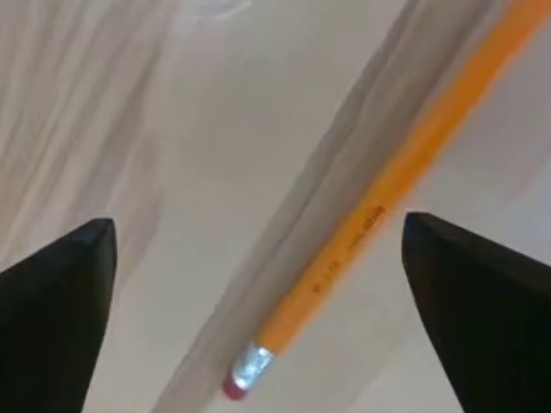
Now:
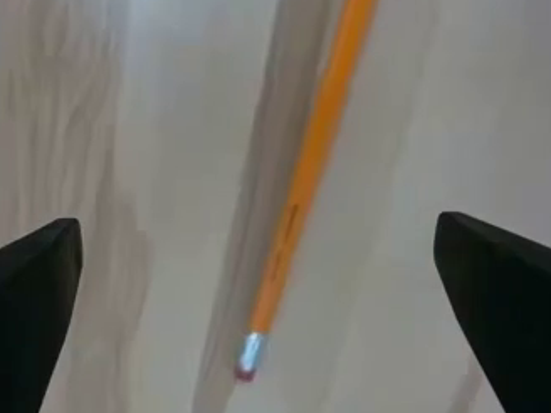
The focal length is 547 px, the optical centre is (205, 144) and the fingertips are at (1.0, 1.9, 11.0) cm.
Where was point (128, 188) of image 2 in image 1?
[156, 131]
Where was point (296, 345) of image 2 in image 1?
[310, 373]
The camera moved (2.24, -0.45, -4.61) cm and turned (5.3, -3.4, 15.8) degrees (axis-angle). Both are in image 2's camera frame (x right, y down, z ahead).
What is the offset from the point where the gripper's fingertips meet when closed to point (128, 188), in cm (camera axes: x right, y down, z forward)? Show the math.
Match in image 1: (156, 131)
Lens distortion: small
With the camera's turn undone = (156, 131) rotated by (-5.3, 3.4, -15.8) degrees = (193, 190)
Shift in x = 193 − 128 = 65 px
Pixels from centre = 193 − 205 = -12 px
Depth = (focal length × move right − pixels from centre × move ahead) ÷ shift = (547 × 2.24 − (-12) × (-4.61)) ÷ 65 = (1225.28 − 55.32) ÷ 65 = 1169.96 ÷ 65 = 18.0 cm
Right of the camera = (x − centre x) × depth ÷ focal length = (128 − 205) × 18.0 ÷ 547 = -2.5 cm
Down from the camera = (y − centre y) × depth ÷ focal length = (188 − 144) × 18.0 ÷ 547 = 1.4 cm
Offset = (right, down, depth) − fingertips = (-2.5, 1.4, 18.0) − (1.0, 1.9, 11.0) = (-3.5, -0.5, 7.0) cm
Between the fingers? no
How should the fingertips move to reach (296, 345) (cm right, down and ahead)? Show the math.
Match in image 1: (310, 373)
Lens distortion: small
With the camera's turn undone = (310, 373) rotated by (-5.3, 3.4, -15.8) degrees = (418, 394)
Shift in x = 418 − 296 = 122 px
Pixels from centre = 418 − 205 = 213 px
Depth = (focal length × move right − pixels from centre × move ahead) ÷ shift = (547 × 2.24 − 213 × (-4.61)) ÷ 122 = (1225.28 − (-981.93)) ÷ 122 = 2207.21 ÷ 122 = 18.1 cm
Right of the camera = (x − centre x) × depth ÷ focal length = (296 − 205) × 18.1 ÷ 547 = 3.0 cm
Down from the camera = (y − centre y) × depth ÷ focal length = (345 − 144) × 18.1 ÷ 547 = 6.7 cm
Offset = (right, down, depth) − fingertips = (3.0, 6.7, 18.1) − (1.0, 1.9, 11.0) = (2.0, 4.8, 7.1) cm
Between the fingers? no
